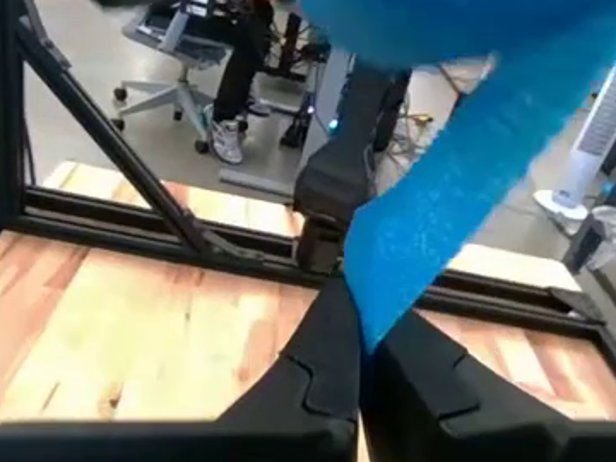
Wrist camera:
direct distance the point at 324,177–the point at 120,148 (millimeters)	217
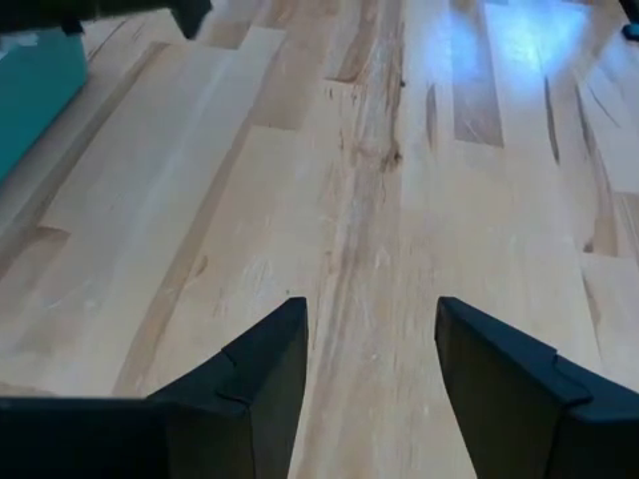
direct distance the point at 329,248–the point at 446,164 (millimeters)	136
